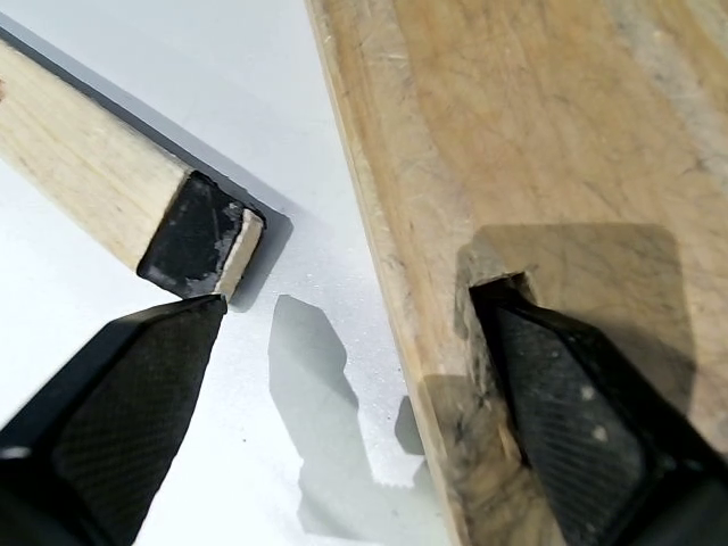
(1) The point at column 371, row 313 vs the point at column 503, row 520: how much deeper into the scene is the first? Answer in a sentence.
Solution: Depth difference is 3.9 cm.
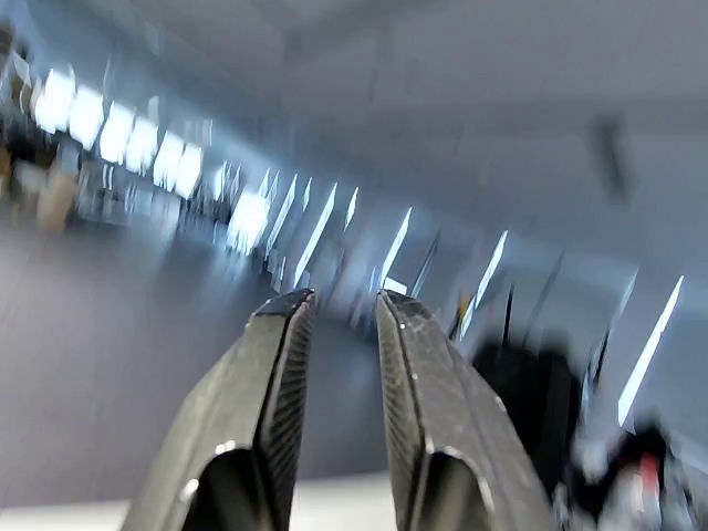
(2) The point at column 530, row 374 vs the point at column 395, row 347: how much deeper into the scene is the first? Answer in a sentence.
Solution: Depth difference is 79.7 cm.
